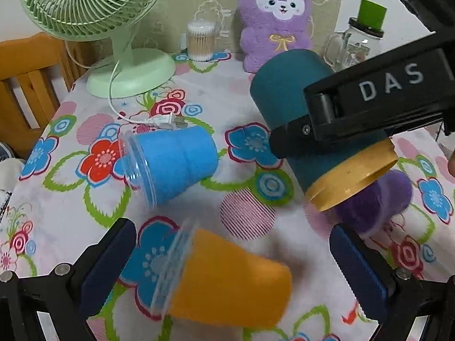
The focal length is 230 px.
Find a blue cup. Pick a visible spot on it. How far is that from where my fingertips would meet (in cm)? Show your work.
Where the fingertips would meet: at (230, 214), depth ≈ 13.1 cm
Blue cup: at (172, 163), depth ≈ 18.9 cm
Forward = object depth − fingertip depth = 18.9 − 13.1 = 5.8 cm
Right of the fingertips ≈ -4.8 cm
Down from the fingertips ≈ -2.7 cm
Distance = √(forward² + right² + down²) = √(5.8² + (-4.8)² + (-2.7)²) = 8.0 cm
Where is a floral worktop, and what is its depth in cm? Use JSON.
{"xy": [248, 214], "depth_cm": 22.1}
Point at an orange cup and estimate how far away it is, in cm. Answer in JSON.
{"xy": [229, 283], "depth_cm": 12.2}
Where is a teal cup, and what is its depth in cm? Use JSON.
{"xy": [287, 86], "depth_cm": 13.9}
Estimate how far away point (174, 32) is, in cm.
43.9
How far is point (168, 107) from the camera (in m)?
0.33
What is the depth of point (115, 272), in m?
0.08
